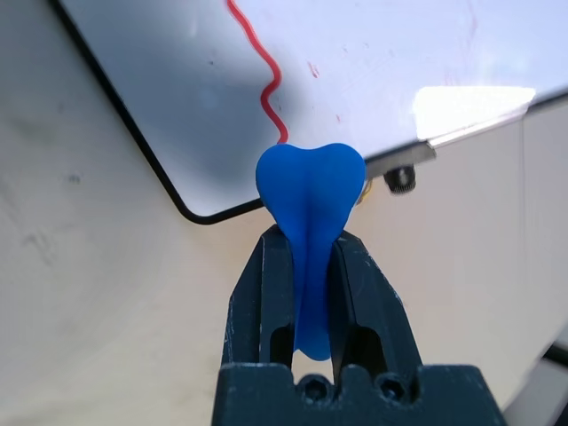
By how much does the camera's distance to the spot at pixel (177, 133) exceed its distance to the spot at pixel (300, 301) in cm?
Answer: 5.9 cm
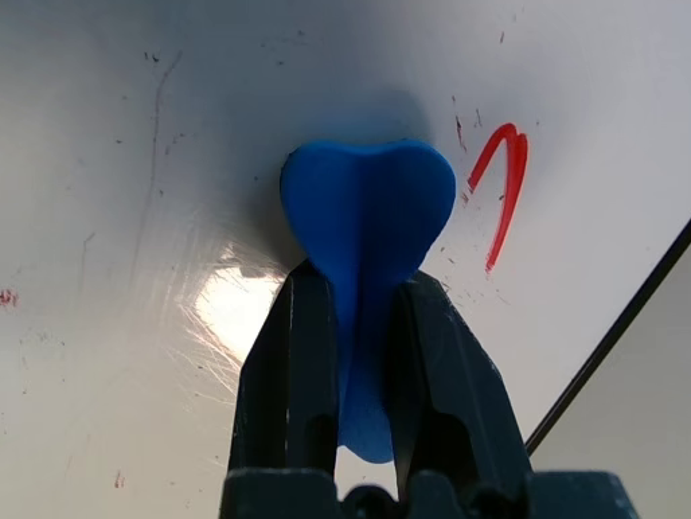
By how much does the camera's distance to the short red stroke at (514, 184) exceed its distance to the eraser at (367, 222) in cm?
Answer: 2.1 cm
